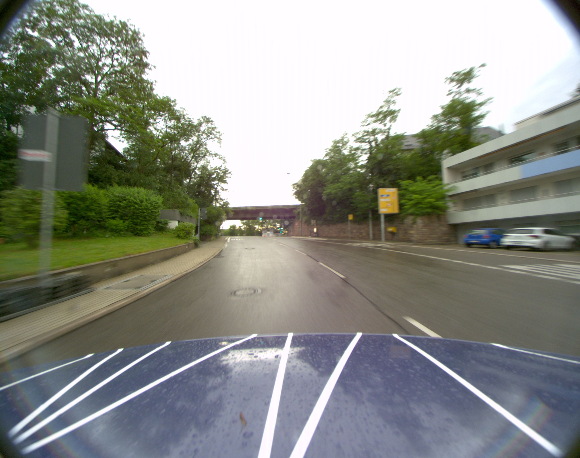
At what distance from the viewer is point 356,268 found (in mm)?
8287

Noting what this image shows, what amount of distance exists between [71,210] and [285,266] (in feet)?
36.2

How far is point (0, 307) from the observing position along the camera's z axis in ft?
11.1

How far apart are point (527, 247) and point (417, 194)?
941 cm

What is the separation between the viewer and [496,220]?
1741cm

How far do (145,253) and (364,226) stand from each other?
77.7 feet

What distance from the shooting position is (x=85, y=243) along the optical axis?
10402 millimetres

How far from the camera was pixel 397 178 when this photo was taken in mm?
21884

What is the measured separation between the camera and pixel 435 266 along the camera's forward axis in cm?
804

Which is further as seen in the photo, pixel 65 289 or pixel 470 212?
pixel 470 212

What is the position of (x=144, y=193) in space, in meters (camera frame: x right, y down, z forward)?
(-10.05, -2.57, 13.93)

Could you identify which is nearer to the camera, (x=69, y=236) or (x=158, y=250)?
(x=158, y=250)

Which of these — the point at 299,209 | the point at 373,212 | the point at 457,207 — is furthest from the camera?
the point at 299,209

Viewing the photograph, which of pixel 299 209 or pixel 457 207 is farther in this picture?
pixel 299 209

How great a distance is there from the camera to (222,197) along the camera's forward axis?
3885 cm

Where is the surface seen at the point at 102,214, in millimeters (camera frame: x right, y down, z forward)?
(-10287, -938, 11105)

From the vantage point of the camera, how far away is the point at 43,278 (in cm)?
426

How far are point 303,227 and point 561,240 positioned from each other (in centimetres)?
3947

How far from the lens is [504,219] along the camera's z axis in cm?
1663

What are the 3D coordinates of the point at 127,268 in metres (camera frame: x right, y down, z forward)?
(-5.71, 1.28, 7.09)

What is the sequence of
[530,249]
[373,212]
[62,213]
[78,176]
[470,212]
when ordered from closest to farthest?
[78,176]
[62,213]
[530,249]
[470,212]
[373,212]

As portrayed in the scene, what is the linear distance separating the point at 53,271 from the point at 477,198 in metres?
27.4

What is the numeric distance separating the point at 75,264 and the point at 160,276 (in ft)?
7.32
